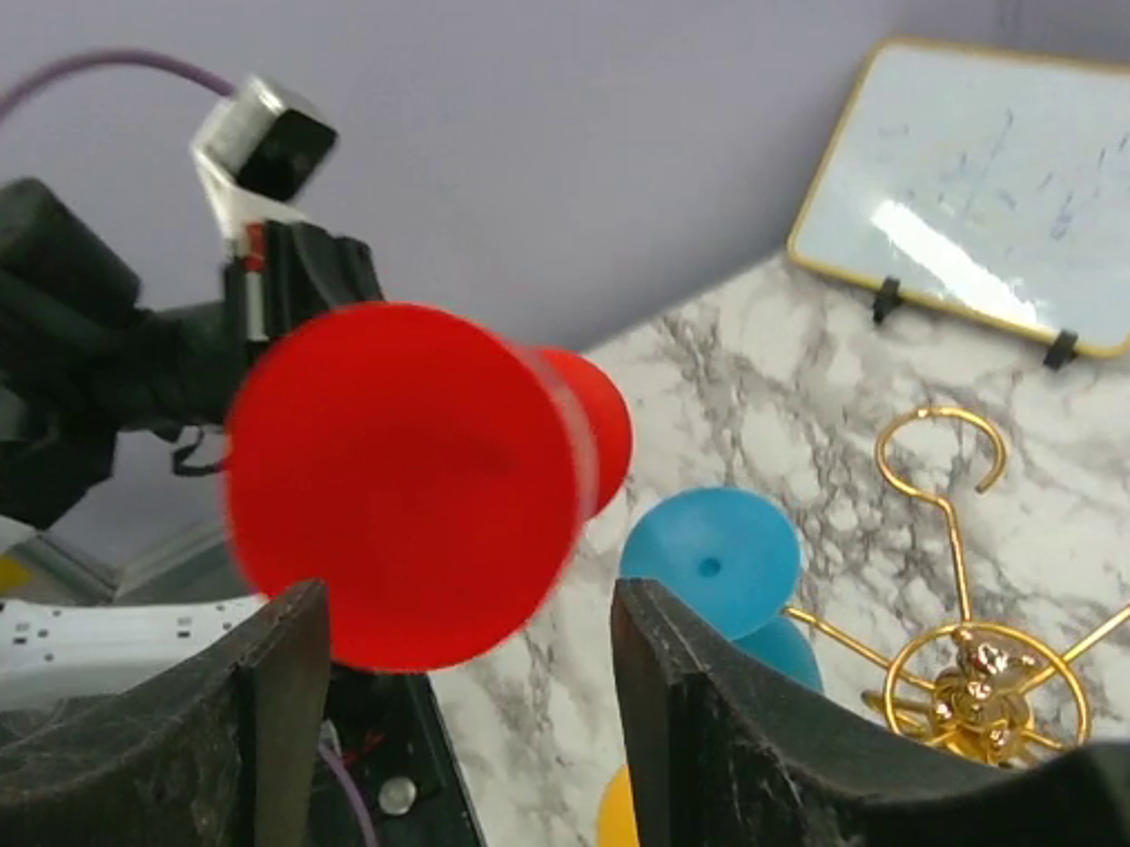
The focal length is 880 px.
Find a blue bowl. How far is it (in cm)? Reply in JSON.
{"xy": [714, 544], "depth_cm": 37.4}
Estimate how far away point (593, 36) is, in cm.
69.6
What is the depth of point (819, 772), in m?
0.07
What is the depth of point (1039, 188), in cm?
70.4
